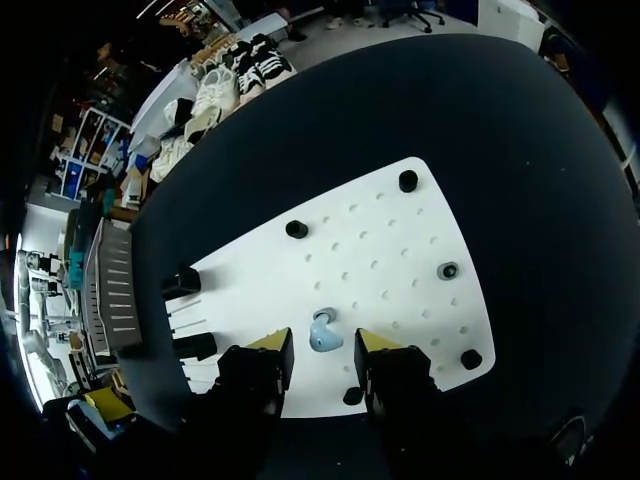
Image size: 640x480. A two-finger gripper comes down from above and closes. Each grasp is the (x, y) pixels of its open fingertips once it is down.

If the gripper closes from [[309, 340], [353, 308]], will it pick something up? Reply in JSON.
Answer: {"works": true}

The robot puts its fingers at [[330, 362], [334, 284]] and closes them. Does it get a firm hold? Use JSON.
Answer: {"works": true}

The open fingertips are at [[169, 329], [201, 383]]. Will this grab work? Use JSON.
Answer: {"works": false, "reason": "misses"}

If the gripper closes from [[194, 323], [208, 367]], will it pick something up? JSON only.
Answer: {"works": true}

